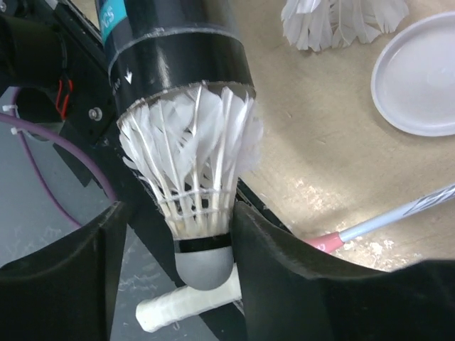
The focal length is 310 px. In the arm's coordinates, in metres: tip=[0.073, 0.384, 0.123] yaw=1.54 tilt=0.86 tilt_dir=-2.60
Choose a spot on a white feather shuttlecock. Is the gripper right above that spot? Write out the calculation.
White feather shuttlecock: pixel (323, 23)
Going straight down, the gripper lands at: (257, 169)
Error right in the image ~ 0.043 m
Error up in the image ~ 0.101 m
Image right, in the arm's axes = (cos(yaw), sin(yaw)) = (cos(1.54), sin(1.54)) = (0.031, 1.000)
Image up, in the arm's axes = (-sin(yaw), cos(yaw)) = (-1.000, 0.031)
Move = error right * image right + error up * image up = 0.043 * (0.031, 1.000) + 0.101 * (-1.000, 0.031) = (-0.100, 0.046) m
Goal = tip + move = (0.073, 0.384) + (-0.100, 0.046) = (-0.027, 0.430) m
Distance to move = sqrt((-0.100)**2 + 0.046**2) = 0.110 m
Lined up (within 0.02 m)? 0.110 >= 0.02, so no
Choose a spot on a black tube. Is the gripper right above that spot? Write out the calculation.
Black tube: pixel (173, 45)
Going straight down, the gripper lands at: (257, 169)
Error right in the image ~ 0.005 m (measured in the arm's xy plane; from this camera angle, the point appears left of the landing spot)
Error up in the image ~ 0.071 m
Image right, in the arm's axes = (cos(yaw), sin(yaw)) = (cos(1.54), sin(1.54)) = (0.031, 1.000)
Image up, in the arm's axes = (-sin(yaw), cos(yaw)) = (-1.000, 0.031)
Move = error right * image right + error up * image up = 0.005 * (0.031, 1.000) + 0.071 * (-1.000, 0.031) = (-0.071, 0.007) m
Goal = tip + move = (0.073, 0.384) + (-0.071, 0.007) = (0.002, 0.391) m
Distance to move = sqrt((-0.071)**2 + 0.007**2) = 0.071 m
Lined up (within 0.02 m)? 0.071 >= 0.02, so no
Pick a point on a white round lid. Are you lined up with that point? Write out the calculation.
White round lid: pixel (424, 78)
Going straight down, the gripper lands at: (257, 169)
Error right in the image ~ 0.099 m
Error up in the image ~ 0.065 m
Image right, in the arm's axes = (cos(yaw), sin(yaw)) = (cos(1.54), sin(1.54)) = (0.031, 1.000)
Image up, in the arm's axes = (-sin(yaw), cos(yaw)) = (-1.000, 0.031)
Move = error right * image right + error up * image up = 0.099 * (0.031, 1.000) + 0.065 * (-1.000, 0.031) = (-0.062, 0.101) m
Goal = tip + move = (0.073, 0.384) + (-0.062, 0.101) = (0.011, 0.485) m
Distance to move = sqrt((-0.062)**2 + 0.101**2) = 0.119 m
Lined up (within 0.02 m)? 0.119 >= 0.02, so no
